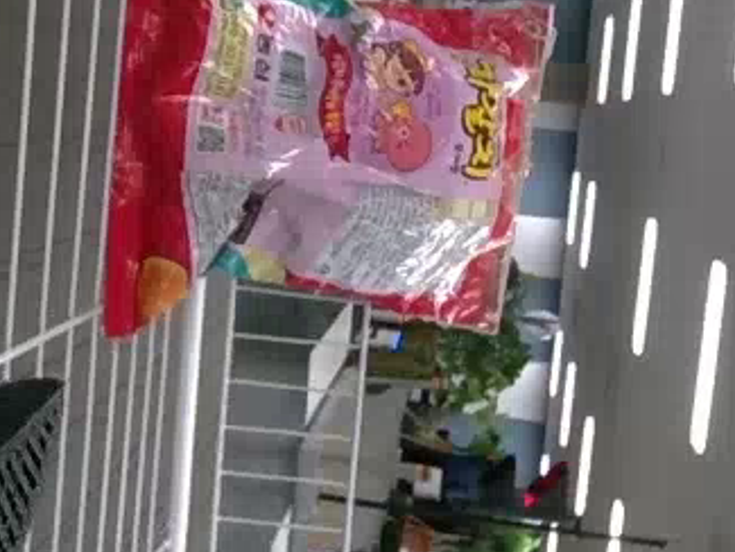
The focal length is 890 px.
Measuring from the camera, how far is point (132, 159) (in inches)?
14.62

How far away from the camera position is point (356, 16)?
40.1 cm

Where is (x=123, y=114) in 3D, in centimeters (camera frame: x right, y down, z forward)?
(-10.2, -6.8, 37.2)

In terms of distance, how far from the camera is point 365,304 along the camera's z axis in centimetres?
44.8

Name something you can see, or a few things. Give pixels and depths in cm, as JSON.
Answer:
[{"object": "pink-and-red snack bag", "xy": [329, 141], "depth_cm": 38.1}]

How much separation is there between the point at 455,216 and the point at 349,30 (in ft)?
0.34

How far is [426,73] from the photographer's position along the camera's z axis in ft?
1.34

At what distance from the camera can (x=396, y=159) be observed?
0.40 meters

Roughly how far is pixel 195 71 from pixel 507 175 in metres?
0.18

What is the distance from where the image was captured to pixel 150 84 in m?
0.36

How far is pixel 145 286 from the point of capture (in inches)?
15.11

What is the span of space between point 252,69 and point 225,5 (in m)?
0.03

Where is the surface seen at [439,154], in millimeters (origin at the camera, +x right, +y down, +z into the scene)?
(34, -57, 415)

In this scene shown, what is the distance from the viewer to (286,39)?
1.244 ft
